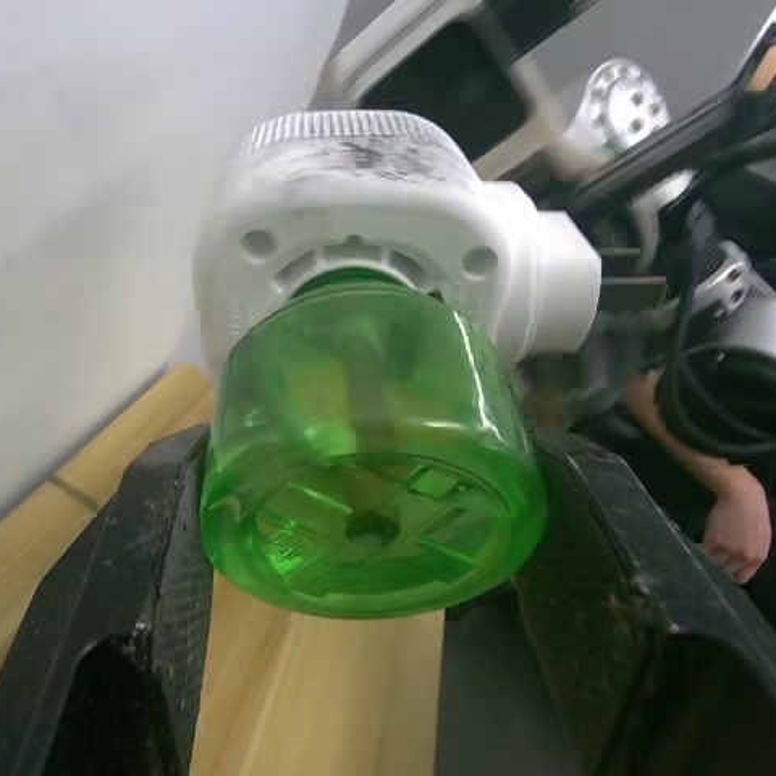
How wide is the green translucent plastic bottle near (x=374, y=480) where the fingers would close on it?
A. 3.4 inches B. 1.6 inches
B.
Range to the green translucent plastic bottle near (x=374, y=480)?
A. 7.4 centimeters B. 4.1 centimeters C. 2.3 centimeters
A.
